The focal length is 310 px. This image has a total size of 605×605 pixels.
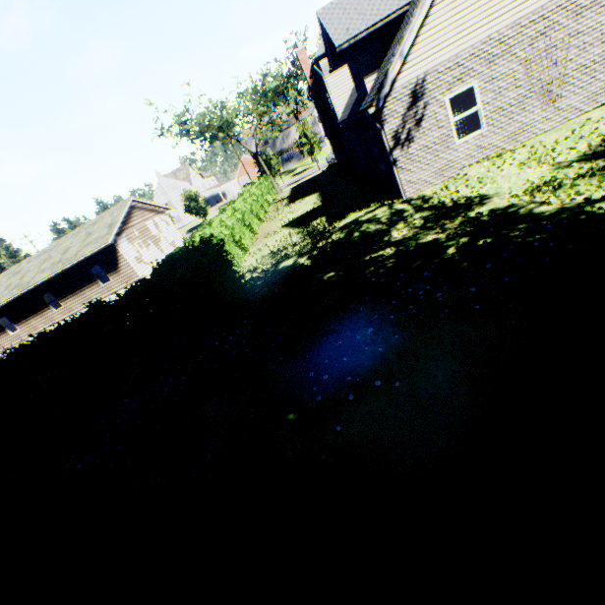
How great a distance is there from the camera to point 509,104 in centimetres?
1066

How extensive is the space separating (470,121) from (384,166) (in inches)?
133

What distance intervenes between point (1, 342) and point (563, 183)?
123ft

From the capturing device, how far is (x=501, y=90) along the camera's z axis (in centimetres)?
1047

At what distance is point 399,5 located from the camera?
1030cm

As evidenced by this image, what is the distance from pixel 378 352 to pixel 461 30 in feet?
35.2

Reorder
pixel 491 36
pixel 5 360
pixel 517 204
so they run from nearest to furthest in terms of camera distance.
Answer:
pixel 517 204 → pixel 491 36 → pixel 5 360

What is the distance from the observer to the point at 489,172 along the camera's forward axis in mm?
9852

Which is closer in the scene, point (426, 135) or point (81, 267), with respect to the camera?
point (426, 135)

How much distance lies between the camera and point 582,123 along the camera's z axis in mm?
9581

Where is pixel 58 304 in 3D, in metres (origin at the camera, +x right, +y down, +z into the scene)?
(-21.71, 0.20, 27.71)

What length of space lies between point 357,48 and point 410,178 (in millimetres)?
4826

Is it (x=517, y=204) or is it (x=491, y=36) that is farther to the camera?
(x=491, y=36)

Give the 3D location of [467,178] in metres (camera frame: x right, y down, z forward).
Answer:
(5.23, -3.91, 10.08)

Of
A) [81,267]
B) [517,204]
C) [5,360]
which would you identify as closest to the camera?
[517,204]

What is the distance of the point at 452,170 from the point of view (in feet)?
37.9

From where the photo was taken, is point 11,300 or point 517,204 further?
point 11,300

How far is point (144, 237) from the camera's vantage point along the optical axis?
86.5 ft

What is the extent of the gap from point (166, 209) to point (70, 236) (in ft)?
29.0

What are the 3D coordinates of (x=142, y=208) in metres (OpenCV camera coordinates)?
(-14.29, -8.39, 27.94)

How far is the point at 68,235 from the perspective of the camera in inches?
1069

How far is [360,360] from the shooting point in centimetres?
563

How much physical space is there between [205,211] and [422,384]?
163 feet
